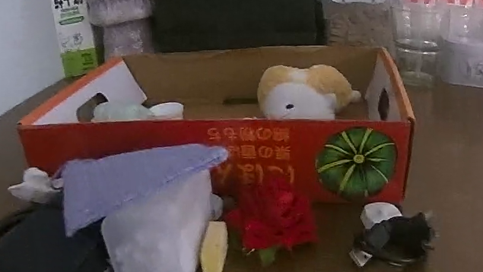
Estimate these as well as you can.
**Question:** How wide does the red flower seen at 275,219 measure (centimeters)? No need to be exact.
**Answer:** 5 cm.

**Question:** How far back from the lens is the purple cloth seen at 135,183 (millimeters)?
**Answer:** 238 mm.

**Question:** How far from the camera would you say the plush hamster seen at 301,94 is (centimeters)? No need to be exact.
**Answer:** 41 cm.

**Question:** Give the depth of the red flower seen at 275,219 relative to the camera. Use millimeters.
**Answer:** 284 mm.

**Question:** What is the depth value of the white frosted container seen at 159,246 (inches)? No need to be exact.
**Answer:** 9 in.

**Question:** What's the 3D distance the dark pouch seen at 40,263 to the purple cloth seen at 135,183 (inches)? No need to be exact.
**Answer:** 3 in.

